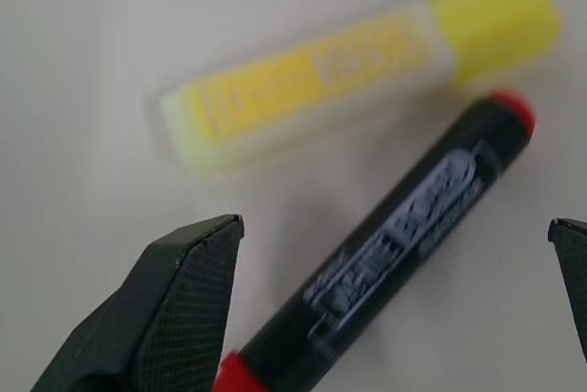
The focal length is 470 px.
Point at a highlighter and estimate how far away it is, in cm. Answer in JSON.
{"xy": [227, 119], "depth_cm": 12.0}
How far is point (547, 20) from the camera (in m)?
0.134
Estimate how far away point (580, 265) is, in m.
0.088
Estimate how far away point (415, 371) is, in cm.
11.5
